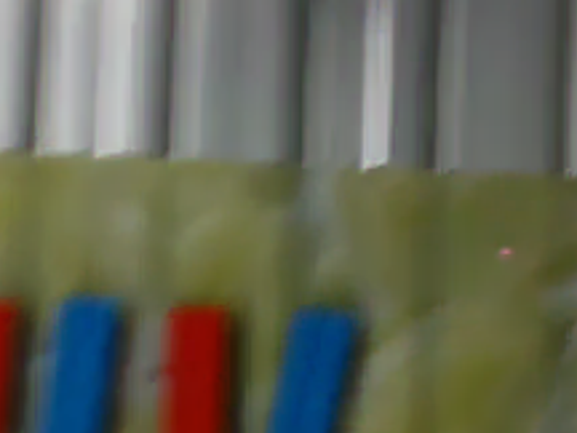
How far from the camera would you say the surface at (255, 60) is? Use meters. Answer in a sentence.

The distance between the lens and the surface at (255, 60) is 0.335 m.

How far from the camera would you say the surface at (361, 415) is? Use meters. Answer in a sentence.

The distance between the lens and the surface at (361, 415) is 0.328 m.

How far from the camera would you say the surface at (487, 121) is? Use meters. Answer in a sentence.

The distance between the lens and the surface at (487, 121) is 0.342 m.

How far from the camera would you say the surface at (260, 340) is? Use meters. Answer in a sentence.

The distance between the lens and the surface at (260, 340) is 0.327 m.

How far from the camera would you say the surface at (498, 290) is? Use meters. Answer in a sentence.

The distance between the lens and the surface at (498, 290) is 0.337 m.

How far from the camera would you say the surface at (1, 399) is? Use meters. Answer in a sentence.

The distance between the lens and the surface at (1, 399) is 0.314 m.

